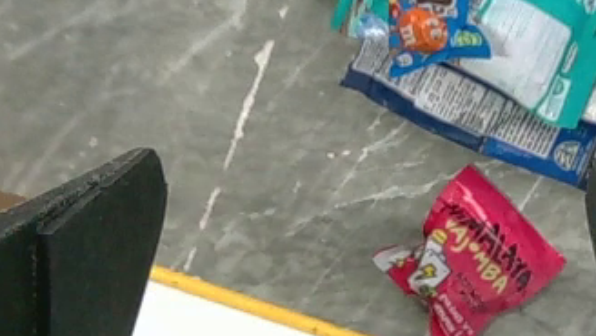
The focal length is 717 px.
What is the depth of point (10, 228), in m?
0.10
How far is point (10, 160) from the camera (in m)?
0.51
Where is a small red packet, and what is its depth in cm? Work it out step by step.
Position in the image: (471, 255)
Opposite edges: (424, 302), (519, 212)
Size in the image = sqrt((519 - 424)^2 + (302 - 212)^2) = 131 px
Actual size ≈ 8.5 cm
Depth = focal length * actual size / size in the image = 717 * 8.5 / 131 = 46.5 cm
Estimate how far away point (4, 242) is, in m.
0.09
